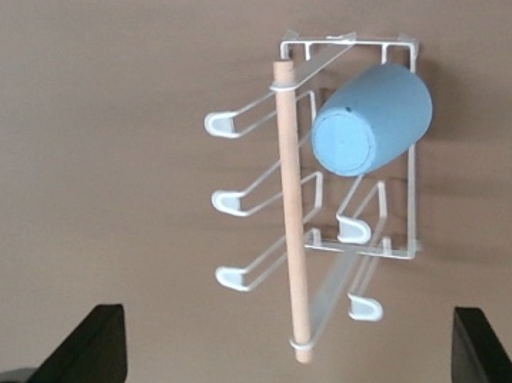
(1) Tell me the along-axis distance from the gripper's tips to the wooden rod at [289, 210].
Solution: Roughly 24.9 centimetres.
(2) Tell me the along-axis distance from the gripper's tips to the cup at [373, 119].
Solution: Roughly 23.8 centimetres.
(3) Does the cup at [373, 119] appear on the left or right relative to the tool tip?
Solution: The answer is right.
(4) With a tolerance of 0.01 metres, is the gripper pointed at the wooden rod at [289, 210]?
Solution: nope
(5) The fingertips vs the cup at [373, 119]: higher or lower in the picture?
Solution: In the picture, the fingertips appear lower than the cup at [373, 119].
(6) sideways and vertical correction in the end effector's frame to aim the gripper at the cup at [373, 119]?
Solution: You'd move 4.6 centimetres to the right and 5.0 centimetres up.
